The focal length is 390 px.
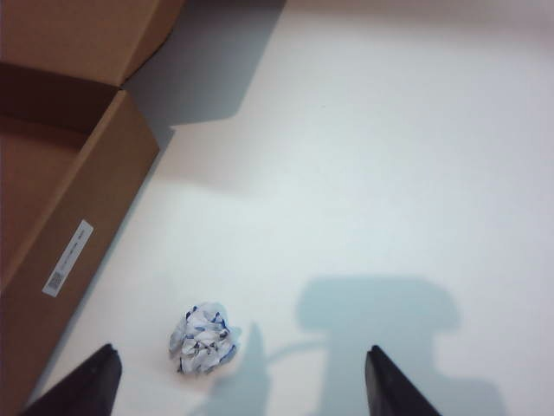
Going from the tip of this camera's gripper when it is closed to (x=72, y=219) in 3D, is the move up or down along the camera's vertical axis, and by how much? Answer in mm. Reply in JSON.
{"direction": "up", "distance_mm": 30}

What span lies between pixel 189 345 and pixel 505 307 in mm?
172

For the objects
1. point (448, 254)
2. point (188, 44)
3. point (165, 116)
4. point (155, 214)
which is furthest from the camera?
point (188, 44)

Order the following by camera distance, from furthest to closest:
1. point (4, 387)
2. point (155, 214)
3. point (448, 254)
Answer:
point (155, 214) > point (448, 254) > point (4, 387)

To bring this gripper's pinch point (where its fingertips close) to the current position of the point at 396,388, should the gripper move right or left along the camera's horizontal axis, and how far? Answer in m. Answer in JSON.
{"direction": "right", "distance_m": 0.033}

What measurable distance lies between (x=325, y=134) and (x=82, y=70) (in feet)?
0.52

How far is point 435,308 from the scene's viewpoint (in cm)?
22.1

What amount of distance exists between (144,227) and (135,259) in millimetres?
22

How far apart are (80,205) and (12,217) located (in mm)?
87

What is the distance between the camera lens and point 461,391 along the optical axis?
0.20 meters

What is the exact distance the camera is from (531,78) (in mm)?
286

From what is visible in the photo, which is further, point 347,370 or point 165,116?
point 165,116

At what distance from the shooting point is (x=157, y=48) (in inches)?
8.57

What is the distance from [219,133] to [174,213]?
6.8 centimetres

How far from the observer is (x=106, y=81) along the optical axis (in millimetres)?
234

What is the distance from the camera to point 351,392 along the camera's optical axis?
20.6cm

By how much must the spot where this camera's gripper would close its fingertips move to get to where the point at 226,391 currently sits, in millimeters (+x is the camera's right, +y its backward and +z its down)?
(-21, -115, 61)

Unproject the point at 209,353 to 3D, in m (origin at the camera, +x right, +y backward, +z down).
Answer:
(-0.036, -0.199, 0.074)

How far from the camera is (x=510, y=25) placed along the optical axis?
0.31m

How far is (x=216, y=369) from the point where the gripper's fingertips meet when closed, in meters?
0.13

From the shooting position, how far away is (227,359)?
0.22 m

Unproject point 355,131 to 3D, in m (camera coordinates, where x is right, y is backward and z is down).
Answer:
(0.052, -0.278, -0.053)

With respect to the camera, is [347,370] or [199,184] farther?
[199,184]

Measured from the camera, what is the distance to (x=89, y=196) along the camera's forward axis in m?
0.22

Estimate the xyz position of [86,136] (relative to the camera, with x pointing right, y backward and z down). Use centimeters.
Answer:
(-14.3, -29.1, -5.2)

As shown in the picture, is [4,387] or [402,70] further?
[402,70]

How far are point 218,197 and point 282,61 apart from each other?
127 millimetres
